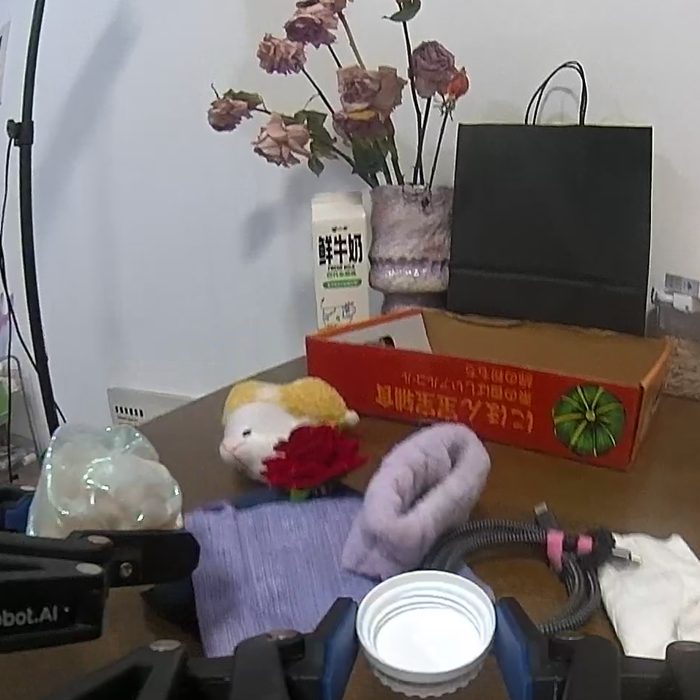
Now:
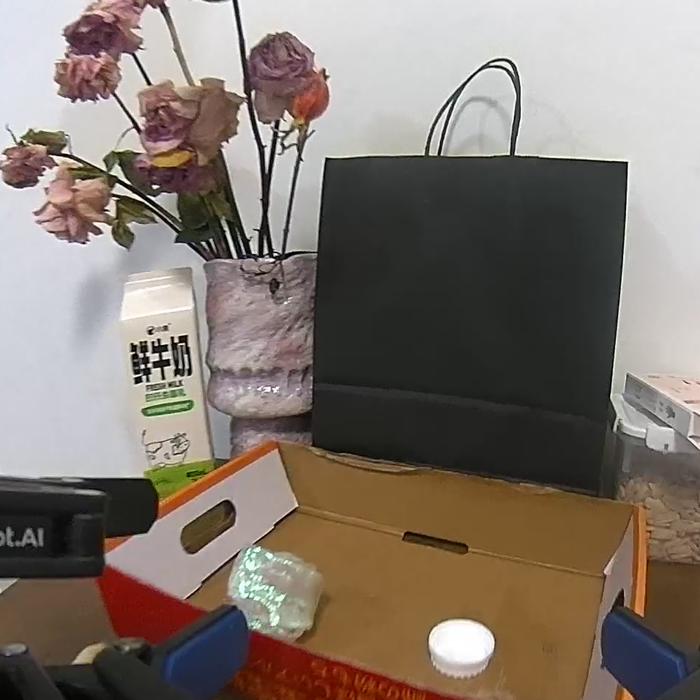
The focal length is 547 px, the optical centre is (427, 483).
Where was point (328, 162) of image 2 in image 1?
[461, 126]
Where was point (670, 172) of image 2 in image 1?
[691, 136]
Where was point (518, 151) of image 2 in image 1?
[586, 122]
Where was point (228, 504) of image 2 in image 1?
[388, 339]
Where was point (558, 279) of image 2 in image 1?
[611, 199]
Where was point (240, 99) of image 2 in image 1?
[405, 82]
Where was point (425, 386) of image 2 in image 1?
[526, 270]
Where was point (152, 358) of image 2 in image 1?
[334, 248]
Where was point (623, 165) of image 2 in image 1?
[649, 129]
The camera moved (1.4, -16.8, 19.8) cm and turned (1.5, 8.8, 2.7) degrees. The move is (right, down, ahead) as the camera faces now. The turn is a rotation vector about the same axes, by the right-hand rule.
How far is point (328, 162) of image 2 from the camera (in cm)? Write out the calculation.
In image 1: (461, 126)
Lens distortion: too large to triangulate
Depth ≈ 39.3 cm
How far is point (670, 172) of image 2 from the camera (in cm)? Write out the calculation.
In image 1: (691, 136)
Lens distortion: too large to triangulate
Depth ≈ 40.9 cm
